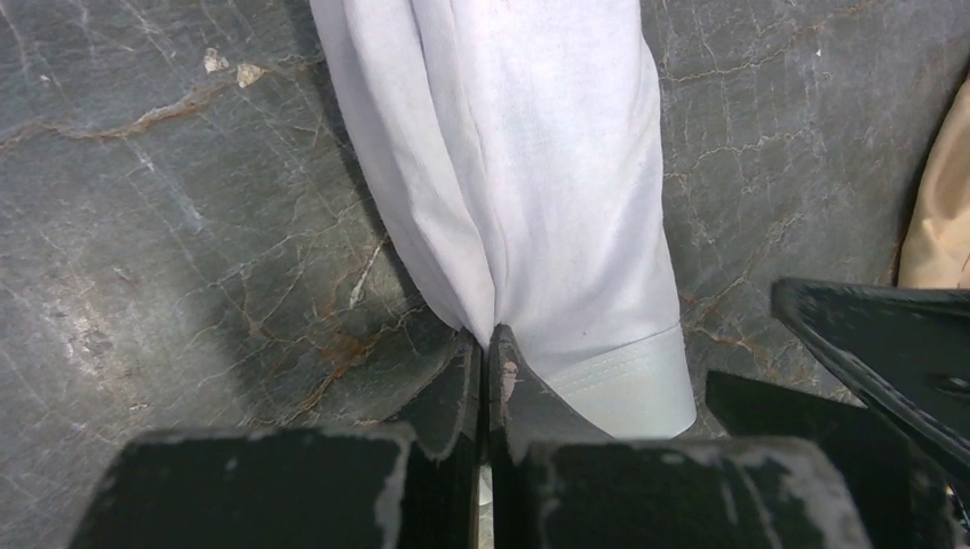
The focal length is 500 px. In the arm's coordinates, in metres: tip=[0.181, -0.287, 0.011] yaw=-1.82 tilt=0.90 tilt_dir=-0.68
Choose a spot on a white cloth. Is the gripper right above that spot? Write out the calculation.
White cloth: pixel (500, 92)
Spot straight below the gripper: (478, 334)
Offset right in the picture ≈ -0.003 m
Offset up in the picture ≈ 0.067 m
Picture right, in the arm's axes = (cos(yaw), sin(yaw)) = (cos(-1.82), sin(-1.82)) = (-0.247, -0.969)
Picture up, in the arm's axes = (-sin(yaw), cos(yaw)) = (0.969, -0.247)
Move = offset right × picture right + offset up × picture up = -0.003 × (-0.247, -0.969) + 0.067 × (0.969, -0.247) = (0.066, -0.014) m
New position = tip + move = (0.181, -0.287) + (0.066, -0.014) = (0.247, -0.301) m
Distance to move = √(0.066² + (-0.014)²) = 0.067 m
Lined up (within 0.02 m)? 0.067 ≥ 0.02, so no
